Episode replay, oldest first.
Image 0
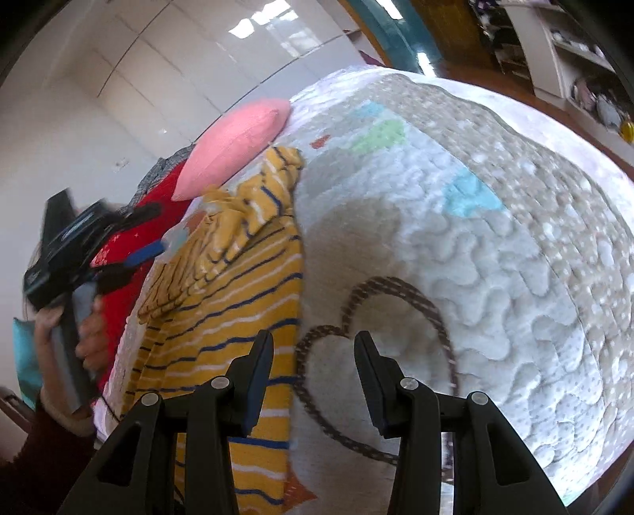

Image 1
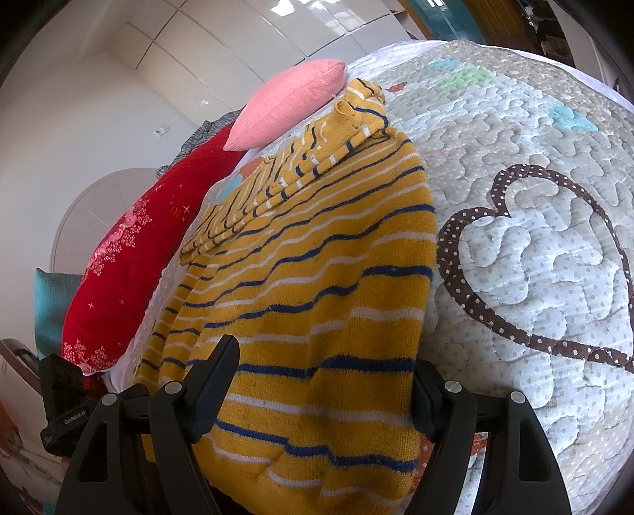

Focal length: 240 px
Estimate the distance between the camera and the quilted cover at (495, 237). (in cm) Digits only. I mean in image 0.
12.2
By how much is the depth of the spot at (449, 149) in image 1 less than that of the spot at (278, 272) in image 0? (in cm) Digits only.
7.3
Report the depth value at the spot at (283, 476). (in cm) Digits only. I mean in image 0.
11.6
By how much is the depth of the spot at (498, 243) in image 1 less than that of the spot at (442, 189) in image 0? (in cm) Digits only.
7.6
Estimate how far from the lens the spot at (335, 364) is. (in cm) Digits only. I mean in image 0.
14.6
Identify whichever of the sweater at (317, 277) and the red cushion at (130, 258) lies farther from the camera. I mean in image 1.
red cushion
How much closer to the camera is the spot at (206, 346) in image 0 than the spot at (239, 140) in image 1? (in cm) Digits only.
39.0
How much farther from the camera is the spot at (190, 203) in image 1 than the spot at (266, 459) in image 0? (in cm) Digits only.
55.8
